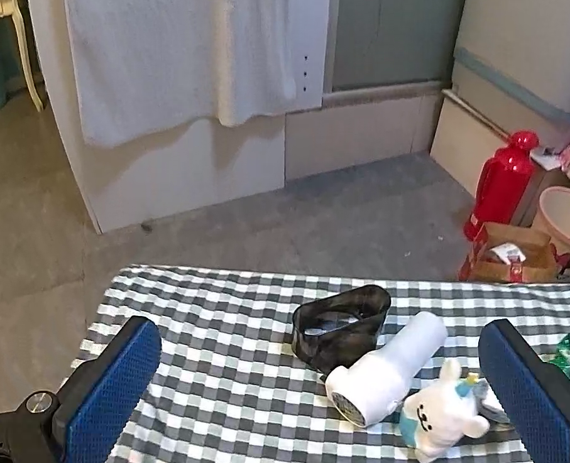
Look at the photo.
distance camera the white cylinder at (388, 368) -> 24.3 centimeters
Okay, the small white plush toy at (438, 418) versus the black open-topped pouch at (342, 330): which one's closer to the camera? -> the small white plush toy
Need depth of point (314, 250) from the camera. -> 106.2 centimeters
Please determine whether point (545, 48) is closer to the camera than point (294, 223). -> yes
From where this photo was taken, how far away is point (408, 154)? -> 138.5 centimeters
